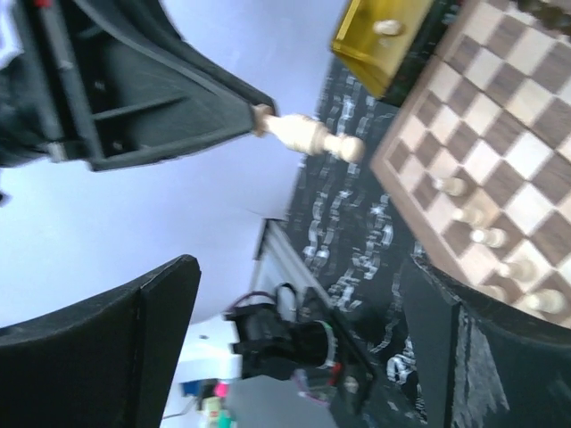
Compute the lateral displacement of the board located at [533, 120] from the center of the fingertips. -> Right by 17.5 centimetres
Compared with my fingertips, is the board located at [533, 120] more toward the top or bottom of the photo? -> Top
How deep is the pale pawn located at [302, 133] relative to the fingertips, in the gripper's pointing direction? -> 5.4 centimetres
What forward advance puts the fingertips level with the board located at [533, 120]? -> 16.1 centimetres
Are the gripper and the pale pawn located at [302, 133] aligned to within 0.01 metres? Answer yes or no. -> No
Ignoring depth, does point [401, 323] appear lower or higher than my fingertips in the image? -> Lower
